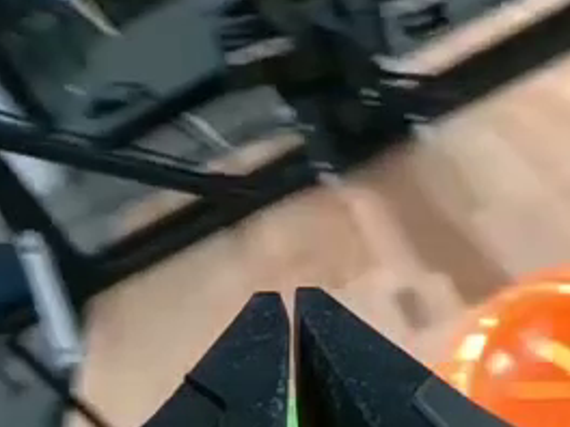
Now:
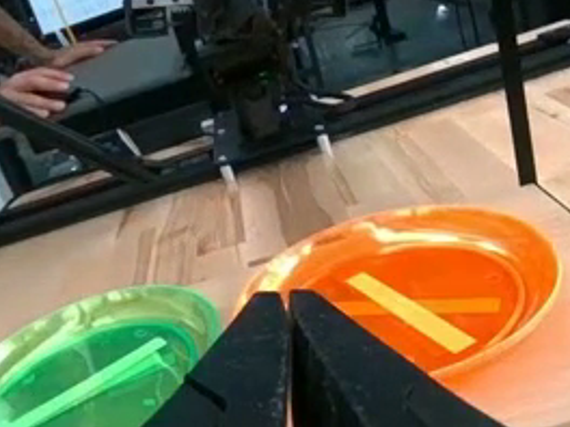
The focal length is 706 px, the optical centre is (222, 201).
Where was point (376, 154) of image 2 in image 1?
[484, 139]
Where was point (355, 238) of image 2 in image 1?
[540, 301]
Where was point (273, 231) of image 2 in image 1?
[404, 251]
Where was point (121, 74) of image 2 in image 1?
[173, 61]
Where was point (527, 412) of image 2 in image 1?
out of view
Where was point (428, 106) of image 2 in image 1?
[523, 71]
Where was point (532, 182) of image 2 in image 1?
out of view
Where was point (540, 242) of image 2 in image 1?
out of view
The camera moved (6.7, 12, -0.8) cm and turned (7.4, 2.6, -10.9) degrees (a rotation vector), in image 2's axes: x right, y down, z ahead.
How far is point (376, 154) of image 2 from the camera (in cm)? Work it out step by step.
In image 1: (484, 139)
Lens distortion: small
Without the rotation = (484, 139) rotated by (-7.4, -2.6, 10.9) degrees = (447, 277)
Shift in y = 277 - 154 = 123 px
Pixels from centre = 277 - 201 = 76 px
Depth = (focal length * move down - pixels from centre * move ahead) / shift = (706 * 12 - 76 * (-0.8)) / 123 = (8472 - (-60.8)) / 123 = 8532.8 / 123 = 69.4 cm
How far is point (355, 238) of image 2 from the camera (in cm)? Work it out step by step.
In image 1: (540, 301)
Lens distortion: small
Without the rotation = (540, 301) rotated by (-7.4, -2.6, 10.9) degrees = (478, 450)
Shift in y = 450 - 238 = 212 px
Pixels from centre = 450 - 201 = 249 px
Depth = (focal length * move down - pixels from centre * move ahead) / shift = (706 * 12 - 249 * (-0.8)) / 212 = (8472 - (-199.2)) / 212 = 8671.2 / 212 = 40.9 cm
